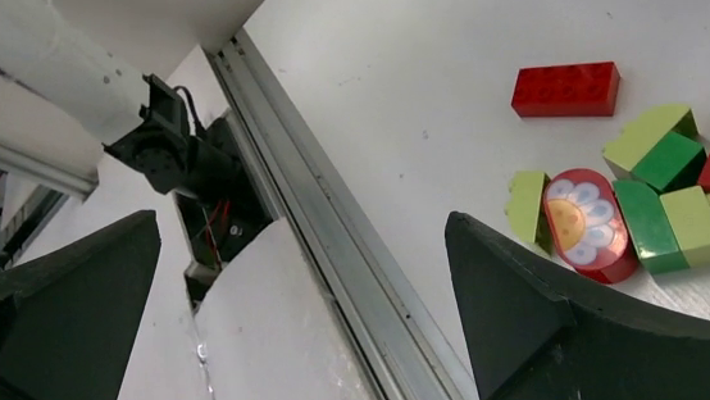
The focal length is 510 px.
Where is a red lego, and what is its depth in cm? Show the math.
Position in the image: (565, 90)
Edges: (565, 64), (565, 117)
Apparent size = 117 - 64 = 53 px
Physical size: about 3.6 cm
Depth = focal length * physical size / apparent size = 510 * 3.6 / 53 = 34.6 cm
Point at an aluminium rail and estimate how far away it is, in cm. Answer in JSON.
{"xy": [335, 239], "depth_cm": 44.6}
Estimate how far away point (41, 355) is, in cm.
8.9
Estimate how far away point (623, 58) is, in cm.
34.1
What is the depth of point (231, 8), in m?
0.76
